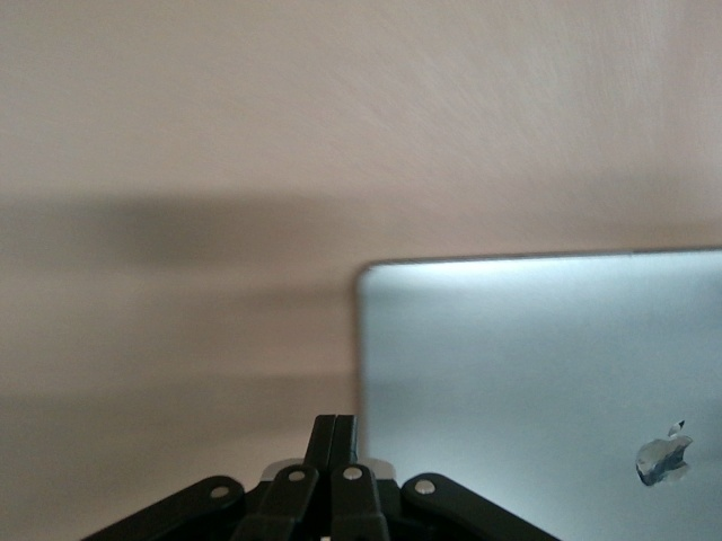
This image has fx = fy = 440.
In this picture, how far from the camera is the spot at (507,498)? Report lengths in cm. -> About 23.0 cm from the camera.
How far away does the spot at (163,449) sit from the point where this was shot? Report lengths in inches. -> The camera is 8.1 in from the spot at (163,449).
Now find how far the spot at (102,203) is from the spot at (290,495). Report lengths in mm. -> I get 139 mm.
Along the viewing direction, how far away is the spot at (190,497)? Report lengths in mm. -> That's 106 mm.
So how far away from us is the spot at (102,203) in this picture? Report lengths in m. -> Depth: 0.176 m.
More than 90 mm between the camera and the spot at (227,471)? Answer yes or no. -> Yes
